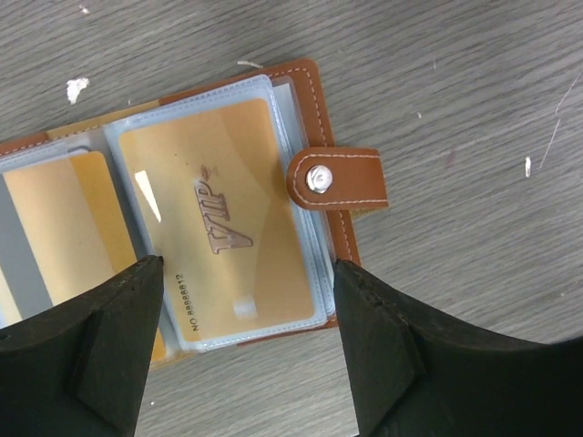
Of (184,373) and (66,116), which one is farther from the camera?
(184,373)

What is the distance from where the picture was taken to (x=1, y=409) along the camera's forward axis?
52 millimetres

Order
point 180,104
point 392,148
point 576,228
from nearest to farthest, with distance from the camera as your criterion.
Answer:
point 180,104, point 392,148, point 576,228

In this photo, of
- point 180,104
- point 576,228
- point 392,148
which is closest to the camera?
point 180,104

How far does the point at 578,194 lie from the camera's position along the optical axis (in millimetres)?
183

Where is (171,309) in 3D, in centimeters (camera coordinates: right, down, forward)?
(-4.6, 3.5, 14.8)

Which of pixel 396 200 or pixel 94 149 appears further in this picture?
pixel 396 200

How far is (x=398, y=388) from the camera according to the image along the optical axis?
8.7cm

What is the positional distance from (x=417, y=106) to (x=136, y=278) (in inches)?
4.87

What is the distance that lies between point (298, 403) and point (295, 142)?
12.2 centimetres

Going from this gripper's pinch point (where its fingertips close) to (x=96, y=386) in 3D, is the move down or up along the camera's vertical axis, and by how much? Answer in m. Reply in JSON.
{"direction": "down", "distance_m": 0.019}

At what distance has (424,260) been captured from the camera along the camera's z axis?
0.177m

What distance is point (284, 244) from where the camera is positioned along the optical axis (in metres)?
0.144

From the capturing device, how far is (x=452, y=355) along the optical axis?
65mm

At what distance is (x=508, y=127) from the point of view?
0.557 ft

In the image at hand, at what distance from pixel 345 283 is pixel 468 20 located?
0.367 ft

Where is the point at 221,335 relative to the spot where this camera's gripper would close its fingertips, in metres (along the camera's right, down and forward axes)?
(-0.011, 0.027, 0.003)

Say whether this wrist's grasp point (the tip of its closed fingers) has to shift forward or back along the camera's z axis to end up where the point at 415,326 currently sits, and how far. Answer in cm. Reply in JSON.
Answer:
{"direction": "back", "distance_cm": 6.2}

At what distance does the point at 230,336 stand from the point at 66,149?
3.61 inches

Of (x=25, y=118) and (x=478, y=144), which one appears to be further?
(x=478, y=144)

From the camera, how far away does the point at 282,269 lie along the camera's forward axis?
0.147 m

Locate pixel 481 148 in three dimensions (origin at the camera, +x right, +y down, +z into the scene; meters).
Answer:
(0.078, -0.029, 0.170)

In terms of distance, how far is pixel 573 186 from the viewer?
181 millimetres

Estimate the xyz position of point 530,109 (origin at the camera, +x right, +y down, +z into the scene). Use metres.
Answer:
(0.097, -0.044, 0.170)

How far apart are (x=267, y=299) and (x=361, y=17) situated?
0.112 meters

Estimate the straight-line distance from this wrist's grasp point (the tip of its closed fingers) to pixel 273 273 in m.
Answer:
0.010

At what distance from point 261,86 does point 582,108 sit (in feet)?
0.449
